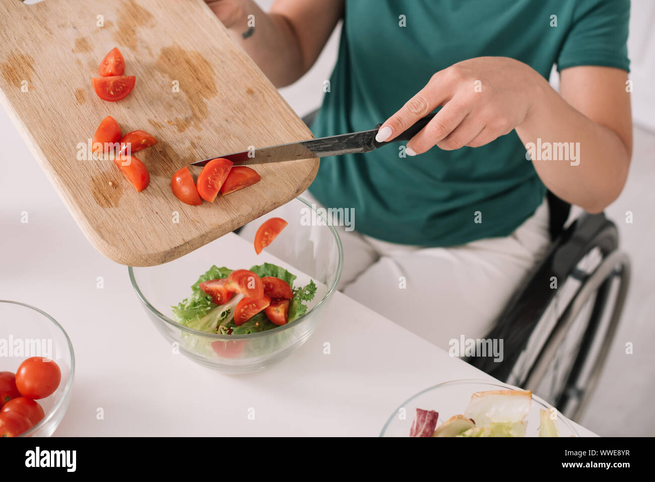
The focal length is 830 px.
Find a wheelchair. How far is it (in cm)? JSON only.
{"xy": [562, 312], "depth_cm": 108.9}
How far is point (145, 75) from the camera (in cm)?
97.0
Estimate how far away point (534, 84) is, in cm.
96.3
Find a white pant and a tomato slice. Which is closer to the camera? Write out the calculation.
White pant: at (438, 277), depth ≈ 119.2 cm
Tomato slice: at (213, 178), depth ≈ 86.3 cm
Depths: 86.3 < 119.2
Answer: tomato slice
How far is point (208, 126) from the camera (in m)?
0.939
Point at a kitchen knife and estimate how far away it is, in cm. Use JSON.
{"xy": [317, 146], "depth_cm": 89.3}
